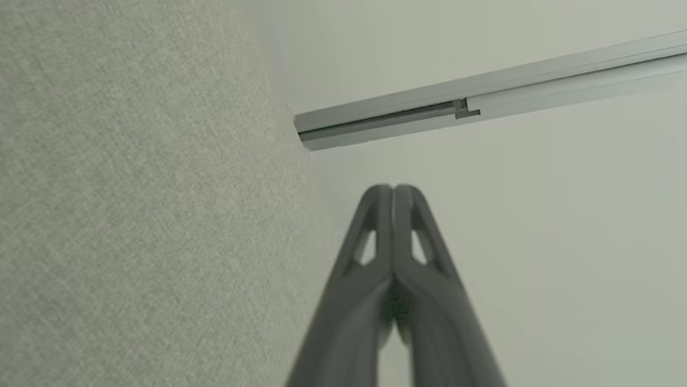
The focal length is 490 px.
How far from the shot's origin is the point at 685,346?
0.802m

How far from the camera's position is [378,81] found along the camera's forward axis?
0.668 m

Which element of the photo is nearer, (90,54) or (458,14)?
(90,54)

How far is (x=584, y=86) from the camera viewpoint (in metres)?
0.614

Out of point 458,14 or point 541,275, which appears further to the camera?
point 541,275

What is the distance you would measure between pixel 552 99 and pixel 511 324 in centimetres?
41.4

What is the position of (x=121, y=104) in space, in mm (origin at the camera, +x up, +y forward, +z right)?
(39, 223, -96)

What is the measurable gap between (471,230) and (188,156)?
585 mm

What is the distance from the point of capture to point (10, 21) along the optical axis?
0.594 feet

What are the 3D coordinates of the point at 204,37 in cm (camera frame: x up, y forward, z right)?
(9.2, 29.5, -8.1)

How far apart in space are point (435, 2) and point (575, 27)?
179mm

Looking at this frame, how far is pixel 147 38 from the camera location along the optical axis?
24.6 cm

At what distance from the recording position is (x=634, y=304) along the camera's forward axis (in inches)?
30.60

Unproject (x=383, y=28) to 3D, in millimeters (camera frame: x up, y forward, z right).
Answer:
(214, 626, 51)

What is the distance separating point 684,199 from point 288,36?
61.5 centimetres

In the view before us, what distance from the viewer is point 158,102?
0.806 ft

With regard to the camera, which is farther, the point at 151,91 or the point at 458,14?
the point at 458,14

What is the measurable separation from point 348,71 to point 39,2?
19.64 inches

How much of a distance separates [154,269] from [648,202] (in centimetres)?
70.3

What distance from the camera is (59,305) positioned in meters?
0.182

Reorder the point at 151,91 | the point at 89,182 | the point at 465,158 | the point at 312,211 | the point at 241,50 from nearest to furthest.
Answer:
the point at 89,182, the point at 151,91, the point at 241,50, the point at 312,211, the point at 465,158

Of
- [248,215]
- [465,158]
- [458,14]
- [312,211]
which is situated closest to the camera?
[248,215]

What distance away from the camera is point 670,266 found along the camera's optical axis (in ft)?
2.394
